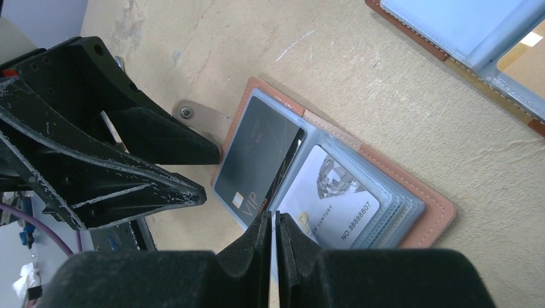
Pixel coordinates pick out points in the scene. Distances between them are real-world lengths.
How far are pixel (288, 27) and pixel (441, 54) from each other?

roughly 10.8 centimetres

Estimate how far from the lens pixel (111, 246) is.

roughly 39.5 centimetres

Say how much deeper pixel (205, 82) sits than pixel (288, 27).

roughly 6.4 centimetres

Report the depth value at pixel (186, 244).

roughly 28.5 centimetres

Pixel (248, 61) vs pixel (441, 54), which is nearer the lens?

pixel (441, 54)

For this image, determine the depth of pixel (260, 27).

roughly 21.7 centimetres

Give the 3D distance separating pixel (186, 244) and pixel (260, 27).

roughly 21.8 centimetres

